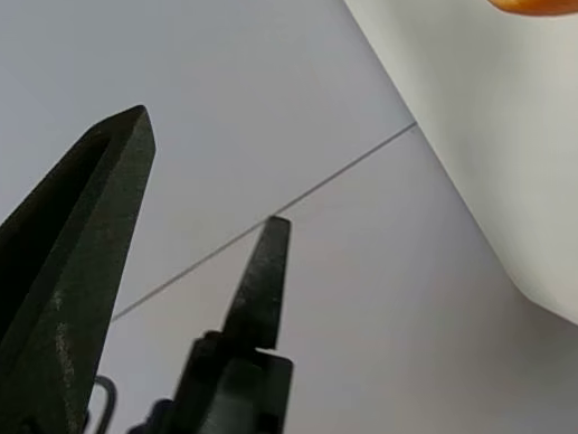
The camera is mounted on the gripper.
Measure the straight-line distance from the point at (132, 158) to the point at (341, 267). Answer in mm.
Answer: approx. 587 mm
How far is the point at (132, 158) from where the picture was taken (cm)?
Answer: approx. 12.0 cm
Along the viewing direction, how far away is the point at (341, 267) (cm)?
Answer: approx. 69.9 cm
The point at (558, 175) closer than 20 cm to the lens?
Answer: no
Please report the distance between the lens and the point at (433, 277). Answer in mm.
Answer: approx. 707 mm
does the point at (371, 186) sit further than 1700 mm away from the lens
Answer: no
